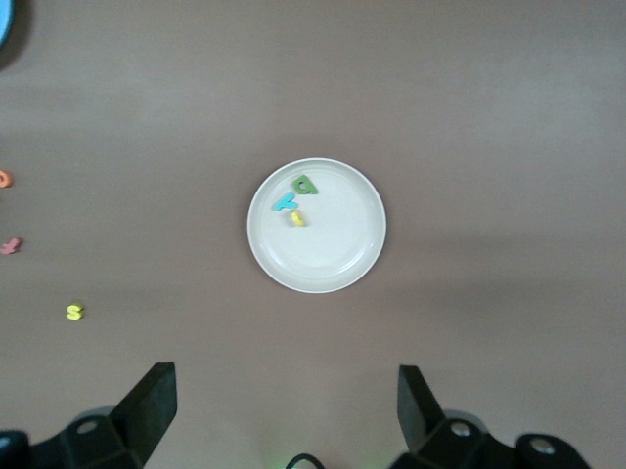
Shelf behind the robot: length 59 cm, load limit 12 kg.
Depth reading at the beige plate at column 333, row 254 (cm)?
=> ~57.3 cm
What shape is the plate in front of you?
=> The plate is round.
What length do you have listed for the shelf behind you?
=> The shelf behind me is listed as 59 cm long.
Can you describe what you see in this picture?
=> I see a white plate holding small green, blue and yellow letter-shaped pieces on a plain greyish-brown surface, with a few more colourful pieces to the left, part of a blue object in the top-left corner, and black gripper parts along the bottom edge.
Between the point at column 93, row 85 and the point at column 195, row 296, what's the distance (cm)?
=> ~33.6 cm
